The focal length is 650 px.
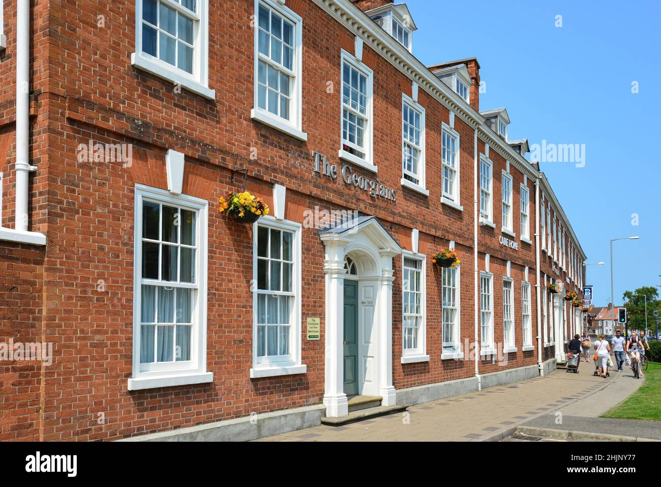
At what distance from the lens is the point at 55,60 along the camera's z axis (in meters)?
7.17

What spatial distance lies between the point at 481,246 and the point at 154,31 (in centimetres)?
1359

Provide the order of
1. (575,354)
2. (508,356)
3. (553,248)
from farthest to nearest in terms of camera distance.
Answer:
(553,248) → (575,354) → (508,356)

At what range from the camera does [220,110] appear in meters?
9.55

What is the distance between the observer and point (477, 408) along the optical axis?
14.2 meters

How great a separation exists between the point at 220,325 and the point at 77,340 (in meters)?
2.46

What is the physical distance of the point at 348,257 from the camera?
13445 mm

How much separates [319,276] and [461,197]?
8.16 m

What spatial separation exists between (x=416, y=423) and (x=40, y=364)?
719 centimetres

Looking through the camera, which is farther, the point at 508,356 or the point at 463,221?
the point at 508,356

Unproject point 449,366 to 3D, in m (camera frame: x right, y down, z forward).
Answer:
(3.09, 3.17, 16.89)

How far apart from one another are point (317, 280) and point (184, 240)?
333 cm

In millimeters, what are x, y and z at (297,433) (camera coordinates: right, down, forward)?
(-523, 3025, 10398)

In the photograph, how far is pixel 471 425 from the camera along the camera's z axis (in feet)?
38.3

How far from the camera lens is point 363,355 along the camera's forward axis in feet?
44.8

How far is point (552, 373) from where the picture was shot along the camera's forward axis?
2691 cm

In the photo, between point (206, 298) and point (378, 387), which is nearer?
point (206, 298)

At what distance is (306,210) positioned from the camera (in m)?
11.5

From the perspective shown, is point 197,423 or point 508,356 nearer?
point 197,423

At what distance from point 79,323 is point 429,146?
37.0ft

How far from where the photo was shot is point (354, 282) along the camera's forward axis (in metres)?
13.7

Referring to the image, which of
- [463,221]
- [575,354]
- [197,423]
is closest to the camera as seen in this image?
[197,423]

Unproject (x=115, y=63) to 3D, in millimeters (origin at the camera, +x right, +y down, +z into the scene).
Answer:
(-2602, -2174, 7898)
